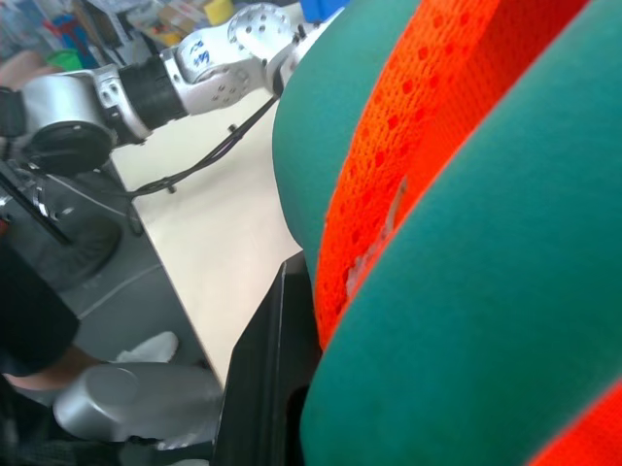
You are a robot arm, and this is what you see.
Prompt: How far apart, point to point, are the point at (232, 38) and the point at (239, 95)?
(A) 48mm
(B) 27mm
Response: A

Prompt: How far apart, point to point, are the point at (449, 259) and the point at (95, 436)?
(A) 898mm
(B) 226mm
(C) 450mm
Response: C

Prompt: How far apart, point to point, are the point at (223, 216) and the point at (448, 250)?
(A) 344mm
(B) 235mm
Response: A

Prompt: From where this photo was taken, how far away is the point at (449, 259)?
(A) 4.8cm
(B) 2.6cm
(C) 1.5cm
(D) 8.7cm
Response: A

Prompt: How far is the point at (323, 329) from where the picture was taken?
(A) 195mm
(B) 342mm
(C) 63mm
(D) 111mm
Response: C

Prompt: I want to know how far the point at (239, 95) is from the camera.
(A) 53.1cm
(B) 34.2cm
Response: B

